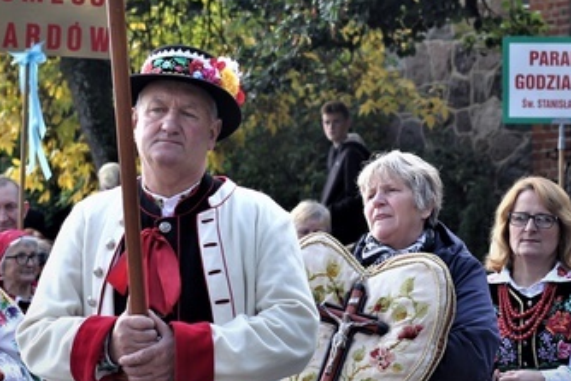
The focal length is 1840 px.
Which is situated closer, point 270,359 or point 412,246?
point 270,359

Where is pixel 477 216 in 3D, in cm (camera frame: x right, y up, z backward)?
(185, -25, -1776)

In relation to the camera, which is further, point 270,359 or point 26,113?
point 26,113

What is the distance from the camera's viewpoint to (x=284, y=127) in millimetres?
19076

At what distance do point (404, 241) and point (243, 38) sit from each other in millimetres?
9553

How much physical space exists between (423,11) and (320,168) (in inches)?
225

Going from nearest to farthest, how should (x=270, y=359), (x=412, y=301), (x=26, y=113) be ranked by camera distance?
(x=270, y=359), (x=412, y=301), (x=26, y=113)

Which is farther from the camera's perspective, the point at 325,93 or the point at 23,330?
the point at 325,93

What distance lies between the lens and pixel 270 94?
14.5 m

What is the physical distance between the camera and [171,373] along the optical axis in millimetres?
4956

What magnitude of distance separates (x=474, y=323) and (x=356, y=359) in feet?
1.38

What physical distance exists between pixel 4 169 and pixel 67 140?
5.42 meters

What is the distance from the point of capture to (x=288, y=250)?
5266 millimetres

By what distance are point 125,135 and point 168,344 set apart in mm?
572

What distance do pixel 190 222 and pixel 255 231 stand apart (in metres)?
0.19

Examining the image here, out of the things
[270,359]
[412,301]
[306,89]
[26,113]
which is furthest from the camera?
[306,89]

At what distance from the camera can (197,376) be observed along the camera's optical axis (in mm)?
4966

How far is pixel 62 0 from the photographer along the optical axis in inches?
440

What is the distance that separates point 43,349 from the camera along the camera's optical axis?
5.13 m

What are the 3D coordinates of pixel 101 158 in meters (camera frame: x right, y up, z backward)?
(-1.55, 0.27, -15.51)

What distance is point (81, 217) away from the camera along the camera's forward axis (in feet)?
17.4

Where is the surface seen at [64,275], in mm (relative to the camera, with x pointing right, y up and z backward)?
(-634, -245, -5257)

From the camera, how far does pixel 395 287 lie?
20.9ft
